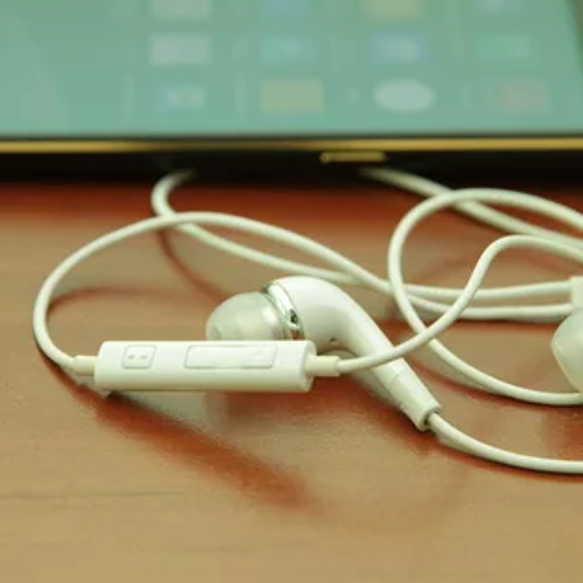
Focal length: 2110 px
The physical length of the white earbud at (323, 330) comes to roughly 3.0 cm.
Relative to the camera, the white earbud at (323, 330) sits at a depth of 28.2 cm.
